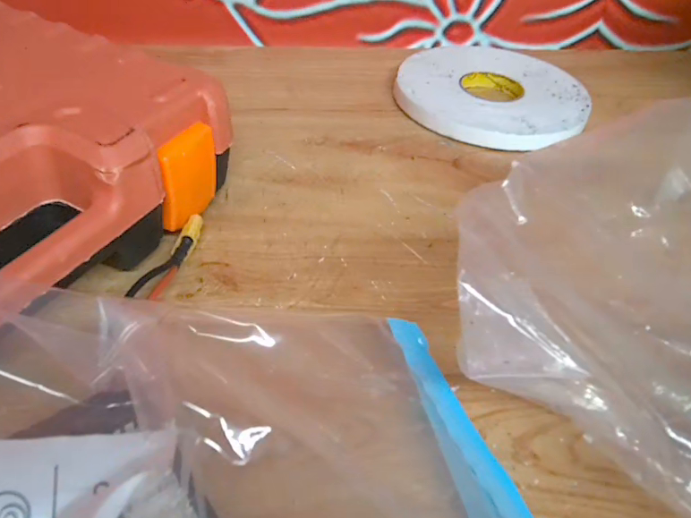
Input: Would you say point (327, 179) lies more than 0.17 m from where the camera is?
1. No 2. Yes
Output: 2
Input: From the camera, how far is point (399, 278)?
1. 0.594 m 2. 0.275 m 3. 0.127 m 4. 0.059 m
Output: 2
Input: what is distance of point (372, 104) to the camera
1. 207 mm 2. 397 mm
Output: 2
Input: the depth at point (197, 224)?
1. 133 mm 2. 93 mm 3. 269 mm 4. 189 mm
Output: 3
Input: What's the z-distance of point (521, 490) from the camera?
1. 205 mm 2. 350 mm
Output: 1
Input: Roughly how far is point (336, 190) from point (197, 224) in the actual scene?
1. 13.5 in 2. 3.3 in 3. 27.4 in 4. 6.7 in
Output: 2
